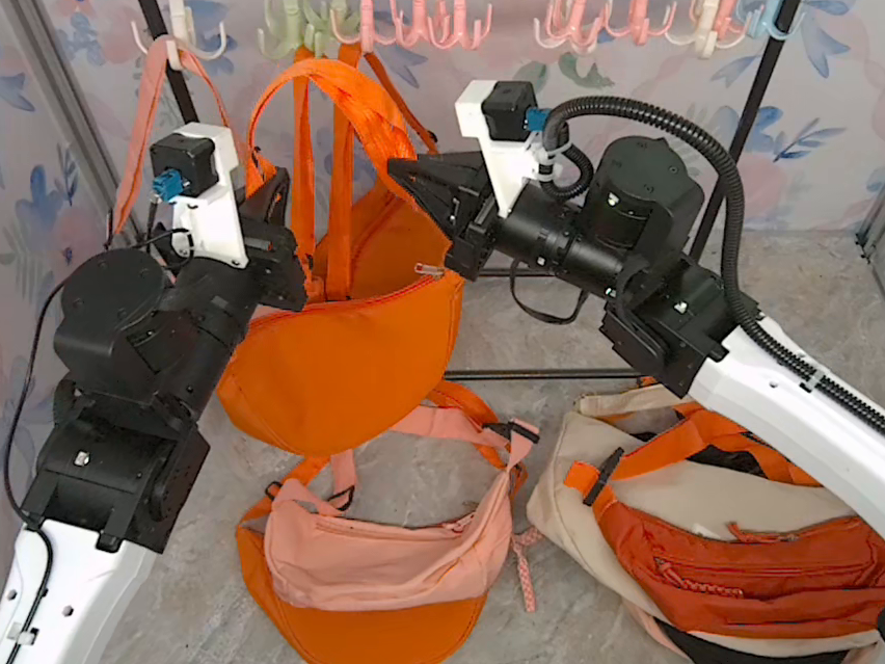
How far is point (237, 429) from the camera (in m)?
0.742
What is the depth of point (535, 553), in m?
0.912
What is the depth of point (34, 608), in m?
0.415
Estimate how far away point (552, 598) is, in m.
0.882
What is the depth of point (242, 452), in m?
0.996
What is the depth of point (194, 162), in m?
0.463
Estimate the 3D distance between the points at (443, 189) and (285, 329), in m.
0.257
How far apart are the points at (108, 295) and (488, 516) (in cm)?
50.9
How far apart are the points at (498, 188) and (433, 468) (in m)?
0.524
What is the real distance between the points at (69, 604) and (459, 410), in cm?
62.7
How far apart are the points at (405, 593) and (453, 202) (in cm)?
41.9
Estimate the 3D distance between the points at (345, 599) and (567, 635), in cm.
25.3
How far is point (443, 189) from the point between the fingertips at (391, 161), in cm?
4.7
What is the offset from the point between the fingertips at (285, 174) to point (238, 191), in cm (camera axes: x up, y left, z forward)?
-2.0, 2.6, -3.6
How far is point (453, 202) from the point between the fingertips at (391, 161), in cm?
6.8
